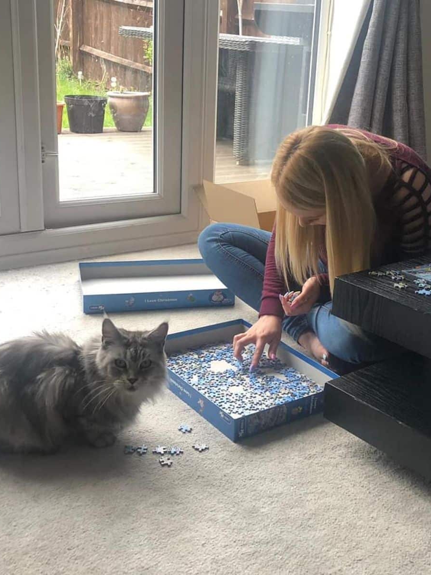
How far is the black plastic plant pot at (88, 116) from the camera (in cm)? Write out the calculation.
Endpoints: (64, 102), (106, 102)
True size ≈ 17.7 cm
Size in pixels = 106 - 64 = 42 px
Focal length ≈ 650 px
Distance = focal length · true size / size in pixels = 650 · 17.7 / 42 = 273.9 cm
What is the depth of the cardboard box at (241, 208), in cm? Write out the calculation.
Endpoints: (202, 203), (275, 203)
True size ≈ 31.3 cm
Size in pixels = 275 - 202 = 73 px
Distance = focal length · true size / size in pixels = 650 · 31.3 / 73 = 278.7 cm
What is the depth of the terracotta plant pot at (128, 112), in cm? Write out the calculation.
Endpoints: (107, 102), (149, 102)
True size ≈ 18.4 cm
Size in pixels = 149 - 107 = 42 px
Distance = focal length · true size / size in pixels = 650 · 18.4 / 42 = 284.8 cm
